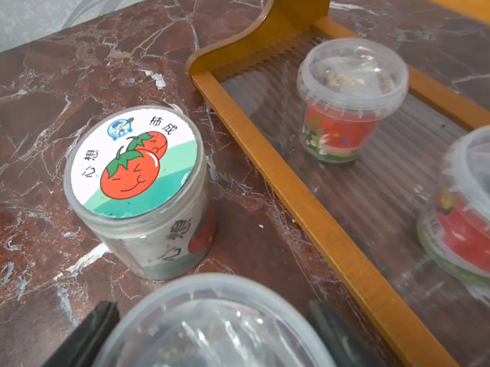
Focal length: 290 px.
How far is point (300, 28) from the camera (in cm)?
34.5
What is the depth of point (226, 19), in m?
0.426
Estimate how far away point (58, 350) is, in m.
0.072
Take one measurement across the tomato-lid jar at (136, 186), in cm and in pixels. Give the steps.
Actual span ≈ 11.0 cm
Endpoints: (124, 110), (152, 278)
Span in the image = √((152 - 124)² + (278 - 110)²) = 170 px
